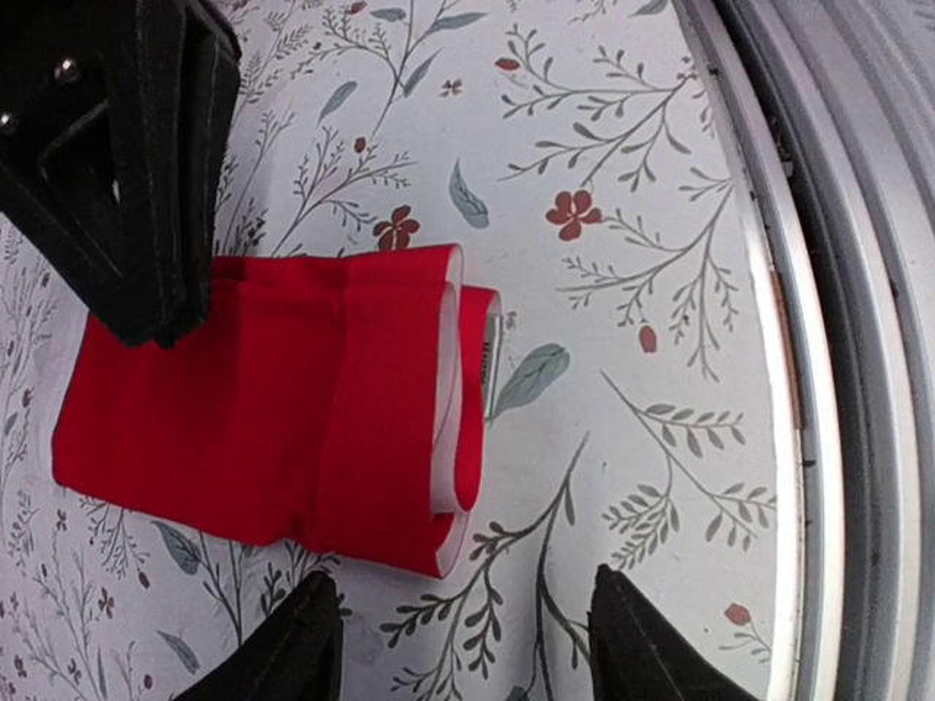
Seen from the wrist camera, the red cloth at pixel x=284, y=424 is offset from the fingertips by 0.058 m left.
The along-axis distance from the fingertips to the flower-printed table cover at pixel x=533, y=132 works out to 0.127 m.
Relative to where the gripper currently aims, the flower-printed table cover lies 0.025 m right and 0.084 m up.
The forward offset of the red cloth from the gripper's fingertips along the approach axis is 0.063 m.
